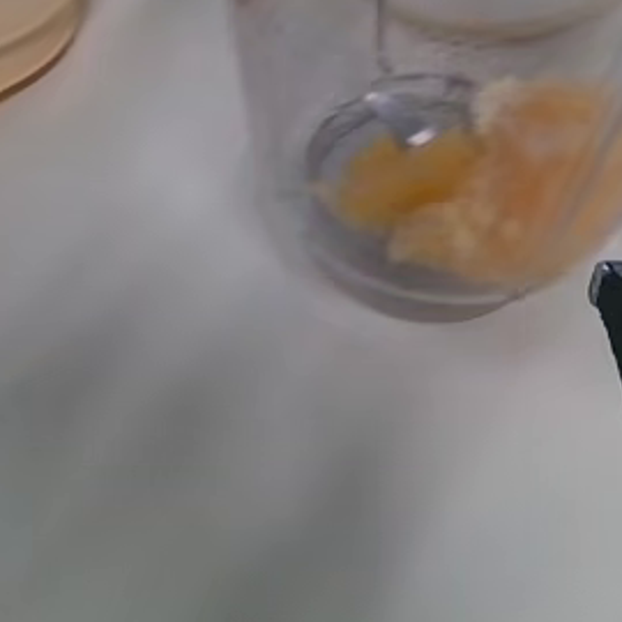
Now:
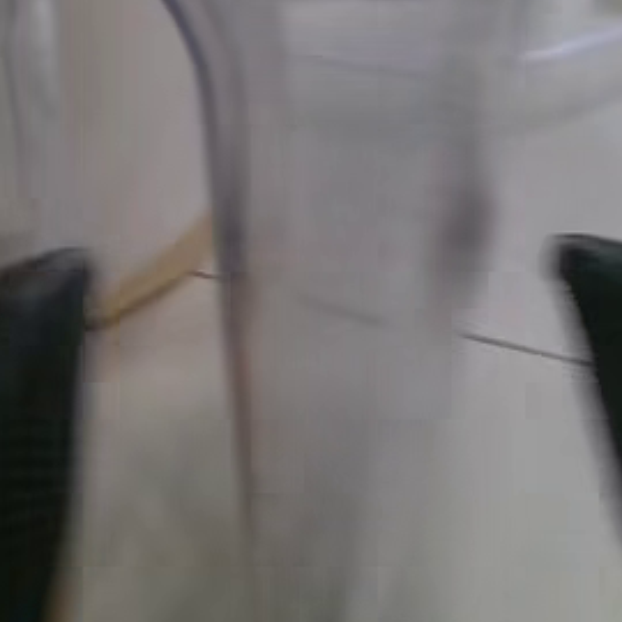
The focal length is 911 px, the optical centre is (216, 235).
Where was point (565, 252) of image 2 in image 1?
on the gripper
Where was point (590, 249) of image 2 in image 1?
on the gripper
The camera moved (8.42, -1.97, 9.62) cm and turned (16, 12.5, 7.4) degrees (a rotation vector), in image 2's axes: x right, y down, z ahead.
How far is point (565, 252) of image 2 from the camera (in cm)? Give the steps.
Same point in image 1: it moves with the camera, so can't triangulate
Estimated depth ≈ 10.3 cm
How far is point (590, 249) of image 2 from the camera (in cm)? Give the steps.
Same point in image 1: it moves with the camera, so can't triangulate
Estimated depth ≈ 9.7 cm
